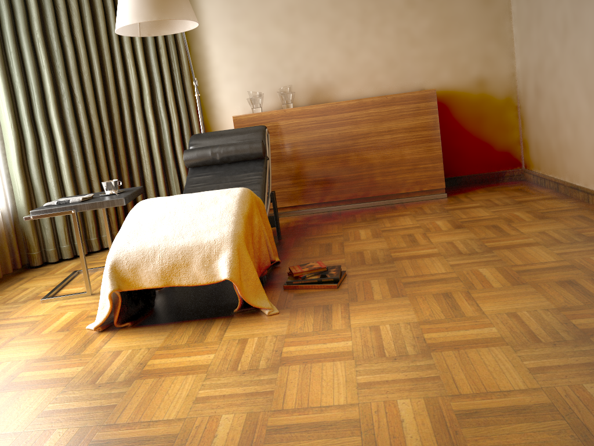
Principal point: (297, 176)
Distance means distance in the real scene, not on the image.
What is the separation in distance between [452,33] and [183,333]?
350cm

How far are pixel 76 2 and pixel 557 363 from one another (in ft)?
12.5

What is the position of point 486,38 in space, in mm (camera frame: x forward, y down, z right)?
(4458, -1201, 1648)

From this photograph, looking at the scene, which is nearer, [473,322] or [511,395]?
[511,395]

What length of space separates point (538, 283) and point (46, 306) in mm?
2485

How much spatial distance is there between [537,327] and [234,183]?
6.95ft

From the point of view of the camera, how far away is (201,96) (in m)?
4.69

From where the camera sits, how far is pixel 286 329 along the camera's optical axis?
2.08m

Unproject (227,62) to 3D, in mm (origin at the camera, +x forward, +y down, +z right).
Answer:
(4634, -1034, -627)

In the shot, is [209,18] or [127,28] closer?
[127,28]

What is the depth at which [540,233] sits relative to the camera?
2920mm

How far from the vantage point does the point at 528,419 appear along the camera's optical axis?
4.35 ft

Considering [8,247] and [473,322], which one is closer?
[473,322]

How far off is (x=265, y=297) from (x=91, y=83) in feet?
8.21

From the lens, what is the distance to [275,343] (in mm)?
1965

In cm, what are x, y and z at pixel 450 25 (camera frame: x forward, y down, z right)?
(446, -131, 134)

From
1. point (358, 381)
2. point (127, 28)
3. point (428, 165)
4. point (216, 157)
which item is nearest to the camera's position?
point (358, 381)

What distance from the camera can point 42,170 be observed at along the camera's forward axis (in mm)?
3747

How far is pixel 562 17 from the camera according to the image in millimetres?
3511

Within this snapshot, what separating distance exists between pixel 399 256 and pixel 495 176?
220 centimetres

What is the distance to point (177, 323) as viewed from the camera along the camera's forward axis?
2.30 m

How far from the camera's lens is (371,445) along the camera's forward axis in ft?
4.30

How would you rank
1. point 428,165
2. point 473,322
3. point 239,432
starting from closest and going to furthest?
point 239,432, point 473,322, point 428,165
